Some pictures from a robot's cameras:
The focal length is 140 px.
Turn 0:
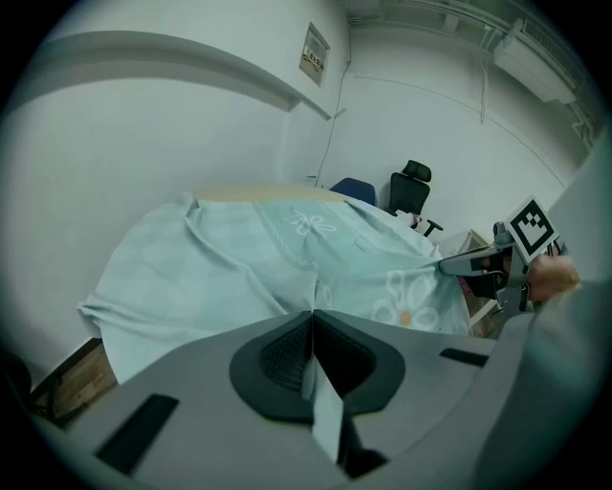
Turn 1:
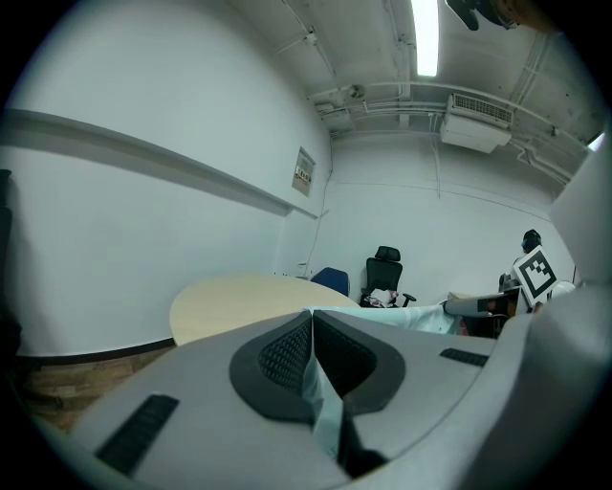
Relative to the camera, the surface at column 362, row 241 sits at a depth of 197cm.
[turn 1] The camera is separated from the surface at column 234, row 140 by 85cm.
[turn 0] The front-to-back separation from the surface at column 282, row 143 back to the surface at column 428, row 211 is 23cm.
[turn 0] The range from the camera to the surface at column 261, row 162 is 107cm.
